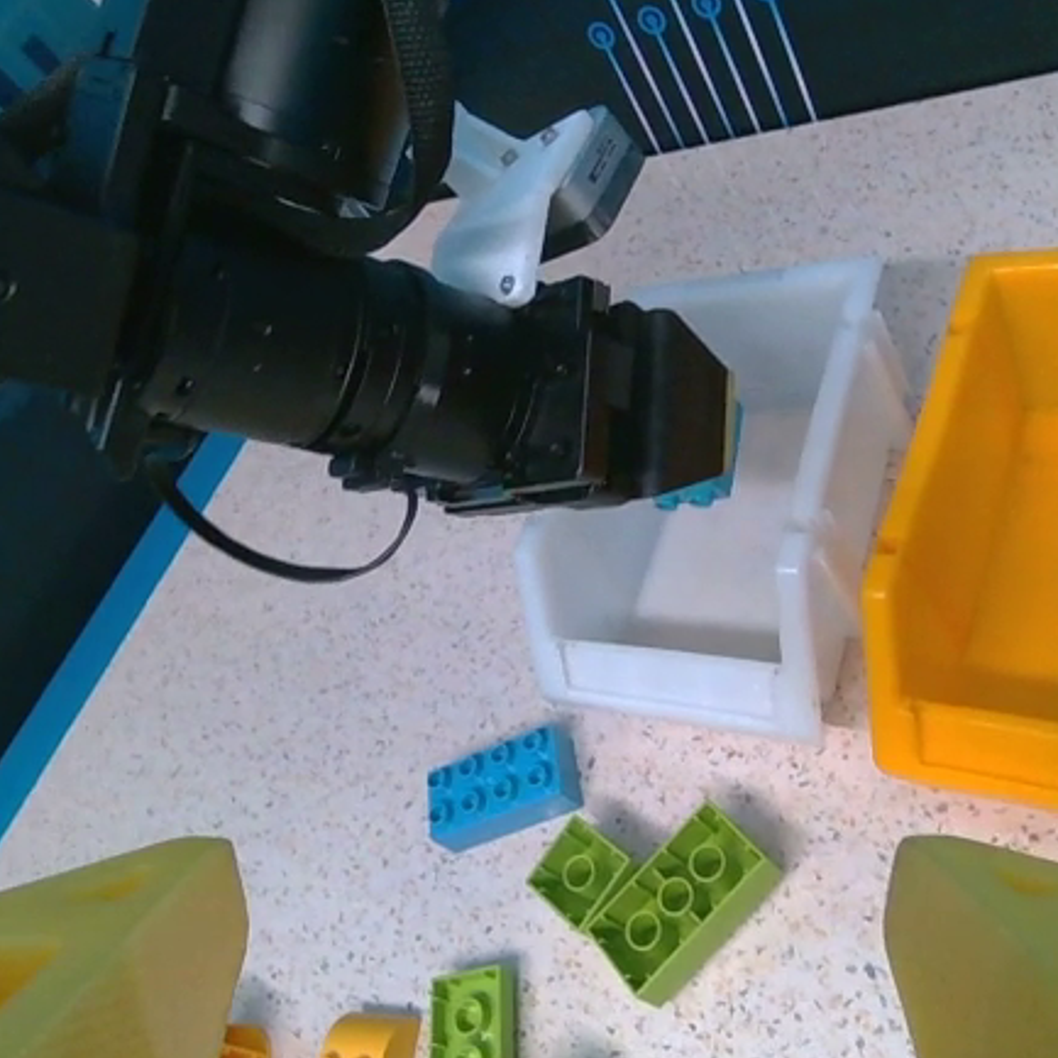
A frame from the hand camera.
(1) If you stood facing the lens, would the small green brick near (x=700, y=888) be on your right compared to the blue brick near (x=509, y=788)?
Solution: No
(2) If a robot mixed up left and right and fetched what it thought was the right one of the blue brick near (x=509, y=788) and the small green brick near (x=700, y=888) in this image, which would it bring, the blue brick near (x=509, y=788) or the small green brick near (x=700, y=888)?
Solution: The blue brick
